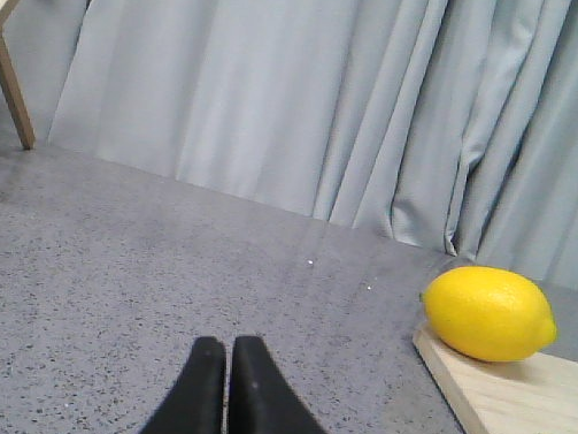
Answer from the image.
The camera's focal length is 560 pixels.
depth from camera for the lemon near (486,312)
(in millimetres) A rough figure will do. I'd estimate 385 mm.
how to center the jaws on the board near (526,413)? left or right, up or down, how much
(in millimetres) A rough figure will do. Jog 186 mm to the right and 166 mm down.
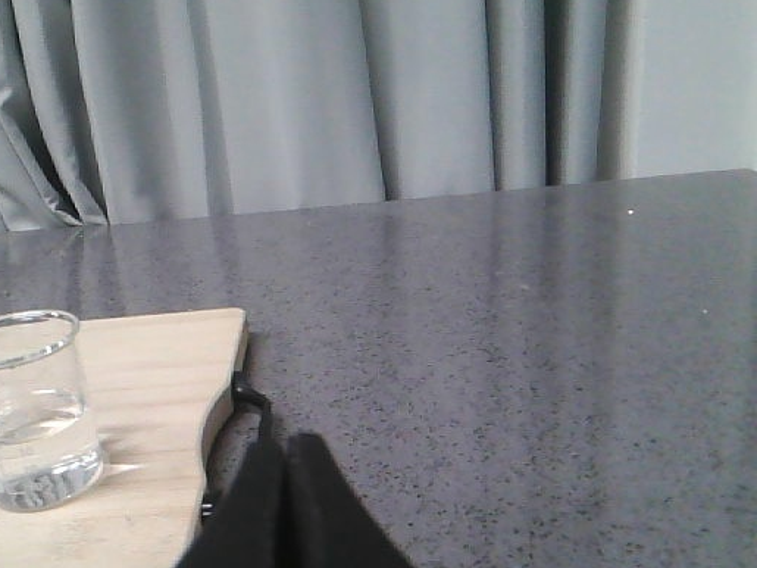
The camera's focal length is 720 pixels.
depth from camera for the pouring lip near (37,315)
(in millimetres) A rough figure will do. I'd estimate 283 mm.
